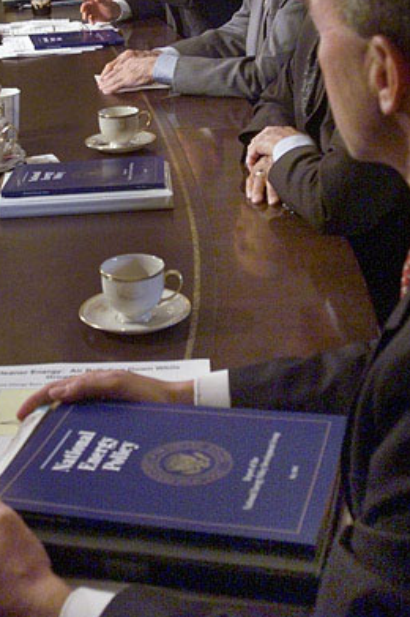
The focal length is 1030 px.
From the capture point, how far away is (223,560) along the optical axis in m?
0.89

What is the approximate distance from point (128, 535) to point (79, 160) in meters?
1.32

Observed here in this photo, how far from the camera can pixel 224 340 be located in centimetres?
137

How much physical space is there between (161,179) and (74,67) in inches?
52.1

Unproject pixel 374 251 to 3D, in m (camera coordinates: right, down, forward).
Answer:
(0.34, -0.11, 2.05)

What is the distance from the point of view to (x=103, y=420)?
1085 millimetres

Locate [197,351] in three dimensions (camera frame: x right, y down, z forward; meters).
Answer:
(-0.01, 0.06, 1.34)

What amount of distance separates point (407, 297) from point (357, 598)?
243 mm

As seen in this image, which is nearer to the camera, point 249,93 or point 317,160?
point 317,160

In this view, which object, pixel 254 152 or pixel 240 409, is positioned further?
pixel 254 152

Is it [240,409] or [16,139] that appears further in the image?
[16,139]

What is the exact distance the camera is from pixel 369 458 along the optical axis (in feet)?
2.91

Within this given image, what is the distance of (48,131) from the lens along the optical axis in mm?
2338

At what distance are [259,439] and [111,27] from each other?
110 inches

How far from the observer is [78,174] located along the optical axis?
190cm

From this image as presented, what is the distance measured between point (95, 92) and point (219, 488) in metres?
1.94

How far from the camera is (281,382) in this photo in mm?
1169

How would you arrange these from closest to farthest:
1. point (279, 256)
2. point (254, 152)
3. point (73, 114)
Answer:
point (279, 256), point (254, 152), point (73, 114)

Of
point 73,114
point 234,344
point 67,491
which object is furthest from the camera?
point 73,114

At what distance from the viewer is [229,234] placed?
1725mm

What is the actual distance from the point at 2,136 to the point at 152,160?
337mm

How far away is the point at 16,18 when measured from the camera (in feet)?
13.0

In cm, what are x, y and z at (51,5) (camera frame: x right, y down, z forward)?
(-64, -126, 421)
